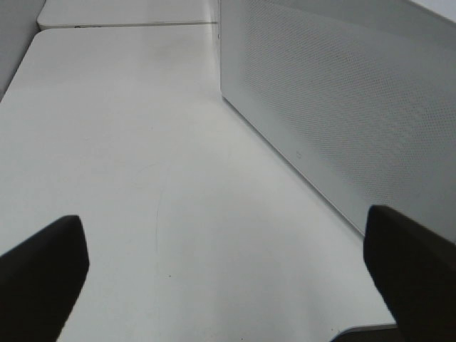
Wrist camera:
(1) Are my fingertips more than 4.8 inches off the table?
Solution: yes
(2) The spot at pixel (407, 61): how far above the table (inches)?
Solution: Relative to the table, the height of the spot at pixel (407, 61) is 8.4 inches.
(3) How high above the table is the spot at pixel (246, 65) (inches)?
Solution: The spot at pixel (246, 65) is 3.9 inches above the table.
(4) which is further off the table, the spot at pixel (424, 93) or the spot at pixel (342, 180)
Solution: The one that's higher is the spot at pixel (424, 93).
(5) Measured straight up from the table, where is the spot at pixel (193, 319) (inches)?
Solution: Measured up from the table, the spot at pixel (193, 319) is at 0.0 inches.
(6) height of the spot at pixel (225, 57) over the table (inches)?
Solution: Relative to the table, the height of the spot at pixel (225, 57) is 3.3 inches.
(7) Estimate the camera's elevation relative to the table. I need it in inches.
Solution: The lens's height over the table is 14.5 inches.
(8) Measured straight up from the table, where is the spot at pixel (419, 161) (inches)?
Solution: Relative to the table, the height of the spot at pixel (419, 161) is 5.7 inches.
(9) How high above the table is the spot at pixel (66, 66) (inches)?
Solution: Measured up from the table, the spot at pixel (66, 66) is at 0.0 inches.
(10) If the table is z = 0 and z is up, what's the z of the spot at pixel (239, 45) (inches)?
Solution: Measured up from the table, the spot at pixel (239, 45) is at 4.6 inches.
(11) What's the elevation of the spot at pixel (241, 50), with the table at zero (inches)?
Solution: Measured up from the table, the spot at pixel (241, 50) is at 4.5 inches.
